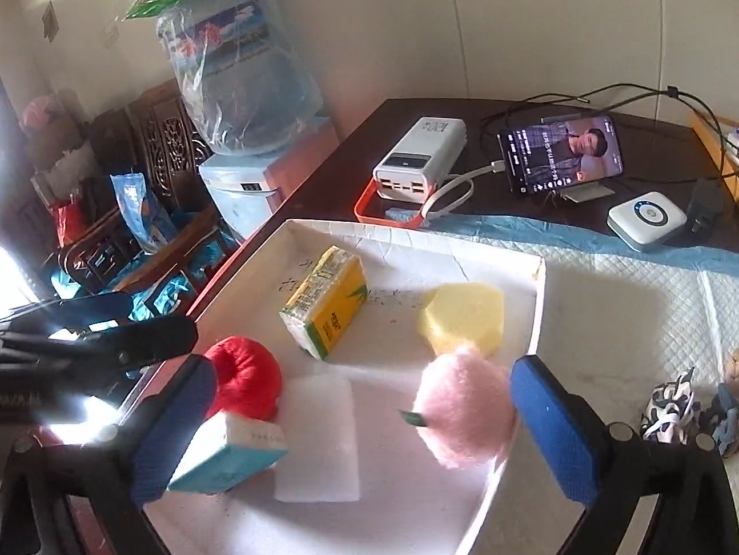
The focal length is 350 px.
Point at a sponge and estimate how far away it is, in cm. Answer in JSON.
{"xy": [460, 315], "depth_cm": 23.4}
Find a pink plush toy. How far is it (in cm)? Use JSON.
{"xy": [463, 416], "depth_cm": 16.0}
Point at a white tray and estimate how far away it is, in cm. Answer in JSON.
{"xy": [396, 547], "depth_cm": 15.3}
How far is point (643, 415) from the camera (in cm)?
16.5
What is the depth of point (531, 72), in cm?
54.1
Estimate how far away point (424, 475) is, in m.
0.186
